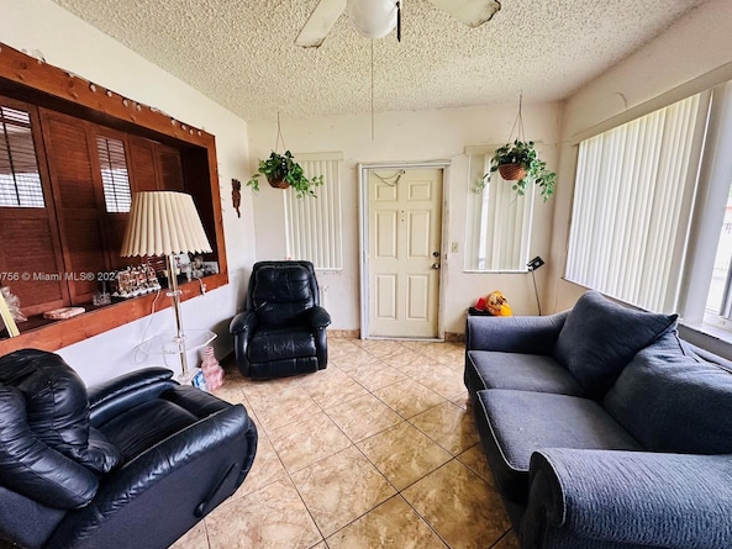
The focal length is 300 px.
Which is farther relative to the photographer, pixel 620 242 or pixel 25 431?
pixel 620 242

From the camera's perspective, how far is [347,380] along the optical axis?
2.59m

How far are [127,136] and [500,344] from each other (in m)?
2.95

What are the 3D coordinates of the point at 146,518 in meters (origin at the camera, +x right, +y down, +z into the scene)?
(-0.77, 0.85, 1.03)

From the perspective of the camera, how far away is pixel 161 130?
6.91 feet

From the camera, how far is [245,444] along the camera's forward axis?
135 cm

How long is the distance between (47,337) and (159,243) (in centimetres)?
67

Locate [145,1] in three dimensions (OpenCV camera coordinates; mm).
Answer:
(-1100, -1352, 1491)

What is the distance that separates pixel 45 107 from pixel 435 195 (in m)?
2.93

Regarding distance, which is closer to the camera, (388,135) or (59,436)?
(59,436)

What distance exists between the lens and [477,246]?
127 inches

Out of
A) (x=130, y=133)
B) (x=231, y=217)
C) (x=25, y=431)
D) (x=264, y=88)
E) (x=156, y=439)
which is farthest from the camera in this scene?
(x=231, y=217)

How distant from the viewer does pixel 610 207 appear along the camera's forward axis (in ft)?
7.62

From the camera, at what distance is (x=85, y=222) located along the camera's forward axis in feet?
5.78

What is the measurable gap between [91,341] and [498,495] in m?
2.31

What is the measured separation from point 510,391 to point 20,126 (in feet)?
9.21

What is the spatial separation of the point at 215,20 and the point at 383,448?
2595mm

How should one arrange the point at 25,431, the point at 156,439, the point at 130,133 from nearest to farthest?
the point at 25,431 < the point at 156,439 < the point at 130,133

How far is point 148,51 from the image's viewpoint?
191 cm

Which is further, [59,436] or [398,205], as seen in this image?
[398,205]

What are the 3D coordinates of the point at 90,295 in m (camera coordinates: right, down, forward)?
(-1.71, 0.13, 1.83)

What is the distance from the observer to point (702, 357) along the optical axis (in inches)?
57.2

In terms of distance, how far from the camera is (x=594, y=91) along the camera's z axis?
2.46 m
